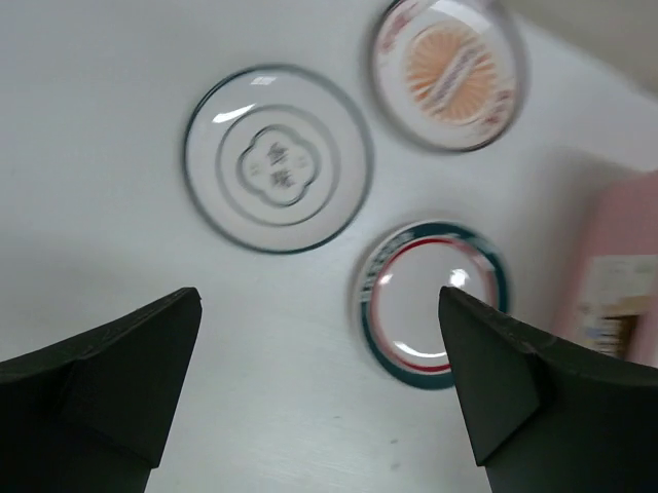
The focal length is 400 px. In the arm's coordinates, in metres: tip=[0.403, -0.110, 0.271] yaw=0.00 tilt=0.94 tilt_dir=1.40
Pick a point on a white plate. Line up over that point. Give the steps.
White plate: pixel (280, 148)
Spot straight below the gripper: (266, 277)
Gap right in the picture ≈ 0.013 m
Gap up in the picture ≈ 0.126 m
Picture right, in the arm's axes = (cos(yaw), sin(yaw)) = (cos(0.00), sin(0.00)) = (1.000, 0.000)
Picture up, in the arm's axes = (-sin(yaw), cos(yaw)) = (0.000, 1.000)
Move = gap right × picture right + gap up × picture up = 0.013 × (1.000, 0.000) + 0.126 × (0.000, 1.000) = (0.013, 0.126) m
Target = tip + move = (0.403, -0.110) + (0.013, 0.126) = (0.416, 0.016) m
Length of the move = √(0.013² + 0.126²) = 0.127 m
Lined up before moving (within 0.02 m)? 0.127 ≥ 0.02, so no
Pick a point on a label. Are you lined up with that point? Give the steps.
Label: pixel (618, 282)
Spot straight below the gripper: (266, 277)
Gap right in the picture ≈ 0.339 m
Gap up in the picture ≈ -0.008 m
Picture right, in the arm's axes = (cos(yaw), sin(yaw)) = (cos(0.00), sin(0.00)) = (1.000, 0.000)
Picture up, in the arm's axes = (-sin(yaw), cos(yaw)) = (0.000, 1.000)
Move = gap right × picture right + gap up × picture up = 0.339 × (1.000, 0.000) + (-0.008) × (0.000, 1.000) = (0.339, -0.008) m
Target = tip + move = (0.403, -0.110) + (0.339, -0.008) = (0.742, -0.118) m
Length of the move = √(0.339² + (-0.008)²) = 0.339 m
Lined up (within 0.02 m)? 0.339 ≥ 0.02, so no
